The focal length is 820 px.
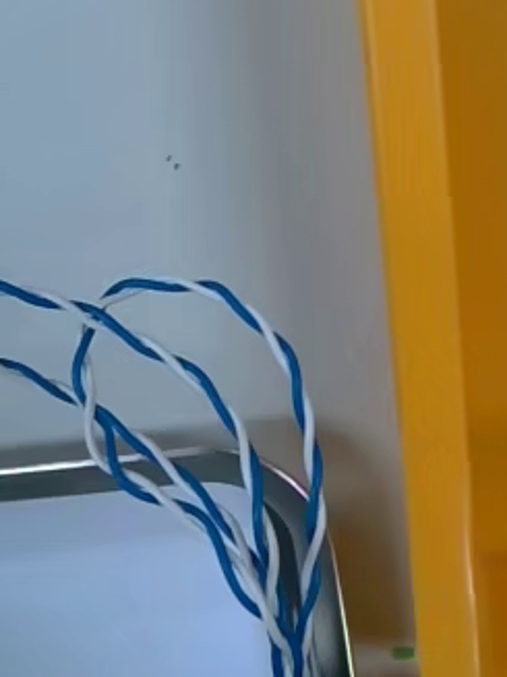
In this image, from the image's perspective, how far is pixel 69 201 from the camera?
0.883ft

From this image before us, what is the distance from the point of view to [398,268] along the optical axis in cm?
19.2

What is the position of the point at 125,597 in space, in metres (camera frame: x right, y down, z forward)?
(-0.046, 0.094, 0.301)

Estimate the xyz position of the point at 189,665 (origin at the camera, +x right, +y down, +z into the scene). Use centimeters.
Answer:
(-2.4, 12.2, 30.6)

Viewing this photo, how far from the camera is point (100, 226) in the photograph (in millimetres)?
270

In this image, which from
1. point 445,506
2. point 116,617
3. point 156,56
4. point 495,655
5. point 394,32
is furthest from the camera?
point 116,617

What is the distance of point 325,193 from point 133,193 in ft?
0.20

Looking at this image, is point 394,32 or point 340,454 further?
point 340,454

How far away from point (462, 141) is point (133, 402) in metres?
0.14

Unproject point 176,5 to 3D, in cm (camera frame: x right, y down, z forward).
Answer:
(-2.3, -10.1, 24.8)

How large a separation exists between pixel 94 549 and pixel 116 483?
5.2 centimetres

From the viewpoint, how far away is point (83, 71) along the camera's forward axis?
0.26 m

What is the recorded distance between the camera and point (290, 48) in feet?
0.81

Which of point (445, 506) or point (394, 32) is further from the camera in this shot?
point (445, 506)

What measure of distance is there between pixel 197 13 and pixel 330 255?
0.09 meters

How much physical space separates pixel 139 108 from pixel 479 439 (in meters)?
0.15

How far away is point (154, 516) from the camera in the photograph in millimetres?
289

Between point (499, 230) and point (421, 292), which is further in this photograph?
point (499, 230)

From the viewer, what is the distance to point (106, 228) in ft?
0.89

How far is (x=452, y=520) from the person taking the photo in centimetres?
20.8

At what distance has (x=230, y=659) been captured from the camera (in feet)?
0.99

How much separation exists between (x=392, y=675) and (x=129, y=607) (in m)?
0.10

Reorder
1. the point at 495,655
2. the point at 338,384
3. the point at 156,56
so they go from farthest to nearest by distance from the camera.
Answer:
1. the point at 338,384
2. the point at 156,56
3. the point at 495,655
